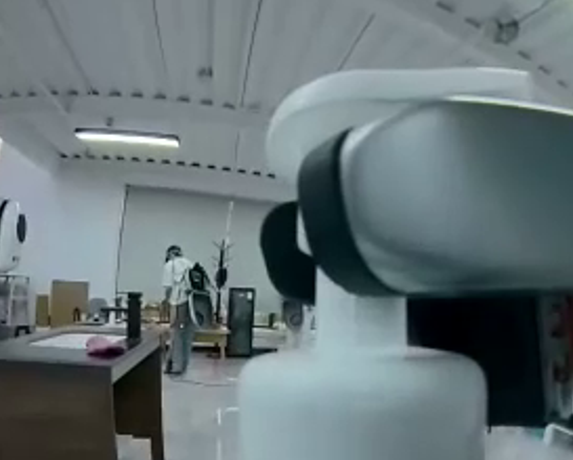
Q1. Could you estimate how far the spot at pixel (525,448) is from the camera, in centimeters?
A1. 145.7 centimeters.

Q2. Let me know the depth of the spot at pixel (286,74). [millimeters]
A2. 2934 millimeters.

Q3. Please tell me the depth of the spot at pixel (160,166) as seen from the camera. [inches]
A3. 193.1 inches.

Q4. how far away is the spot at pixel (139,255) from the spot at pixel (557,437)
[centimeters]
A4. 543.7 centimeters.

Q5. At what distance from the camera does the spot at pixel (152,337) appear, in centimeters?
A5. 131.4 centimeters.

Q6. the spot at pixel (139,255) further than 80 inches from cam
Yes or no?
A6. Yes.

